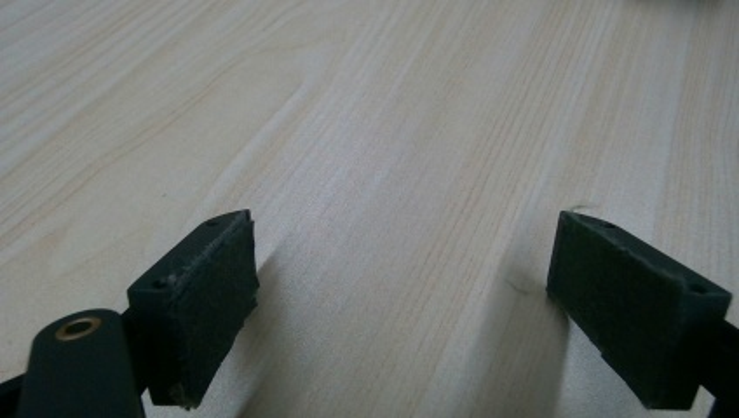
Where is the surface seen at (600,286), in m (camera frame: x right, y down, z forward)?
(0.046, 0.015, 0.075)

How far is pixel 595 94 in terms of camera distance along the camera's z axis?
13.8cm

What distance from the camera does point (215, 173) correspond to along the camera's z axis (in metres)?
0.120

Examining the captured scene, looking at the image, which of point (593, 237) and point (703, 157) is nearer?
point (593, 237)

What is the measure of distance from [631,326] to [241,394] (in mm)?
84

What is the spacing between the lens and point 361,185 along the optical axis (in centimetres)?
11.8

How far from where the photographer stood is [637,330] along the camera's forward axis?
0.067m

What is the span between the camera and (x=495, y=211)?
114mm

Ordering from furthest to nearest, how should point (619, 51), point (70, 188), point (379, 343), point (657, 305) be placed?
point (619, 51) > point (70, 188) > point (379, 343) > point (657, 305)

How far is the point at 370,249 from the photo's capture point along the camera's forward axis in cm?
10.8

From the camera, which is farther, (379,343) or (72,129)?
(72,129)

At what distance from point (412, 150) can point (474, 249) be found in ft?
0.127

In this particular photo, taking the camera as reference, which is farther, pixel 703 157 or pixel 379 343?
pixel 703 157

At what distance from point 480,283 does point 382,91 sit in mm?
76

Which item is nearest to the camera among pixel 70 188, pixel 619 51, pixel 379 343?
pixel 379 343

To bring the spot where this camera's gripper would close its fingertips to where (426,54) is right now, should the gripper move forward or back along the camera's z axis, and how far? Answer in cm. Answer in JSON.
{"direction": "forward", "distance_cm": 3.3}

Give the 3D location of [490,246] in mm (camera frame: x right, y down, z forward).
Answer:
(35, 11, 109)

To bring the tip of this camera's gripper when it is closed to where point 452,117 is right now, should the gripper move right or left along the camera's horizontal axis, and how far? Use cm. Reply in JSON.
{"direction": "right", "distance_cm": 1.9}

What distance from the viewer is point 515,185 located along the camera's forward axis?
4.67 inches

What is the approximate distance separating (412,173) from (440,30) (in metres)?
0.072

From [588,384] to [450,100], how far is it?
0.315 feet

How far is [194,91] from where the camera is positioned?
5.38 inches

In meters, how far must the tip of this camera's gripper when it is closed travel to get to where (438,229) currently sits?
0.011

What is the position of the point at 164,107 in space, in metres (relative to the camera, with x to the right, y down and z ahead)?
(-0.072, -0.036, 0.133)

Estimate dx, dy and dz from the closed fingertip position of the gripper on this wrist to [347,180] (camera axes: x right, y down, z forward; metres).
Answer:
(-0.016, -0.017, 0.005)

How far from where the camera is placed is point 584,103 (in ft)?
0.444

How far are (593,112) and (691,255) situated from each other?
0.182 feet
